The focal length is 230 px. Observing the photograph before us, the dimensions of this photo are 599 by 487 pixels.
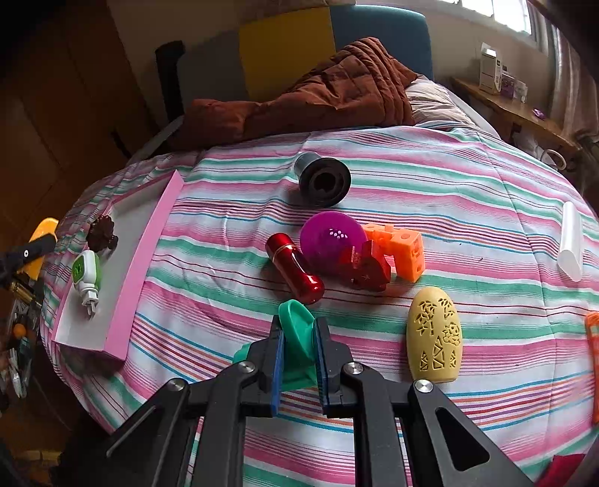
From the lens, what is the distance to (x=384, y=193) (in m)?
0.248

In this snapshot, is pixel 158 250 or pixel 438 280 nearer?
pixel 438 280

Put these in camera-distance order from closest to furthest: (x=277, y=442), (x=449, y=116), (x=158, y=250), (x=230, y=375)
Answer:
(x=230, y=375)
(x=277, y=442)
(x=158, y=250)
(x=449, y=116)

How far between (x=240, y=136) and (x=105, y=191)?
47.7cm

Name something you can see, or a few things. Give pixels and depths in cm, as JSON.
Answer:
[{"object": "striped bedspread", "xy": [468, 210], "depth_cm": 21.2}, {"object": "red cylinder", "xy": [294, 268], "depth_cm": 18.3}]

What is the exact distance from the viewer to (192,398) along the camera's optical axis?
0.063 metres

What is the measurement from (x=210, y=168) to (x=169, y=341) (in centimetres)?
28.7

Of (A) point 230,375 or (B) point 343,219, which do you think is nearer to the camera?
(A) point 230,375

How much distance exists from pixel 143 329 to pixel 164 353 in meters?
0.042

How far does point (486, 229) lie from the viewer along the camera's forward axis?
193mm

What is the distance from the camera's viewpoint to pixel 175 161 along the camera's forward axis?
423 mm

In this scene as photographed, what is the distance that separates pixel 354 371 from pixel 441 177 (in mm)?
288

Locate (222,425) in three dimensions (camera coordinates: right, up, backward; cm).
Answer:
(-2.1, -4.5, -4.9)

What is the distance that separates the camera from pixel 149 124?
3.593 feet

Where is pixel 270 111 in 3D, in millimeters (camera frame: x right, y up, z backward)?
(-50, 271, -348)

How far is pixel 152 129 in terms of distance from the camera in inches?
44.52

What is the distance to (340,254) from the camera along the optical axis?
179 millimetres

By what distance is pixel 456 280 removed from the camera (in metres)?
0.170
